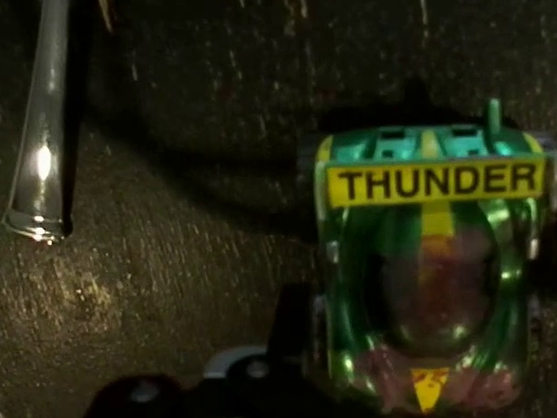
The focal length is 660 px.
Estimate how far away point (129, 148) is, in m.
0.186
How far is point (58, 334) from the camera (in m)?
0.201
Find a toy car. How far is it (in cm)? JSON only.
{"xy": [434, 195], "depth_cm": 14.4}
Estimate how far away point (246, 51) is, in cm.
17.9
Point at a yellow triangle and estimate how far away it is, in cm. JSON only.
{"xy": [430, 379], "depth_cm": 16.0}
